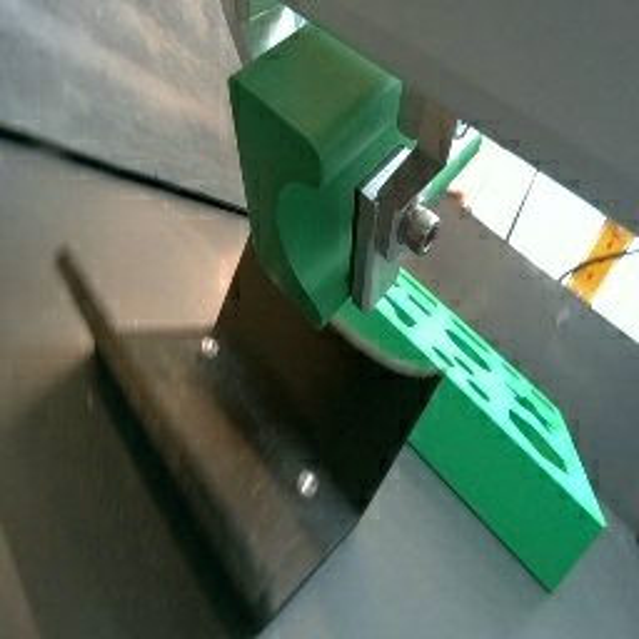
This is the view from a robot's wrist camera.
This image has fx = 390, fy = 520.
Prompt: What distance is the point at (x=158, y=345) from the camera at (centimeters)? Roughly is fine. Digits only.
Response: 19

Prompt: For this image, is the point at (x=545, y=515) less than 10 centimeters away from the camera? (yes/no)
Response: no

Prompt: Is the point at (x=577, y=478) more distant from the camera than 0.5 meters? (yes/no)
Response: no

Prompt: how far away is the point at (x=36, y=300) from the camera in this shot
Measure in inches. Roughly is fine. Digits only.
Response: 7

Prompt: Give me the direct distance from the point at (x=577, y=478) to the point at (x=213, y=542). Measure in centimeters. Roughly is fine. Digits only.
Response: 27

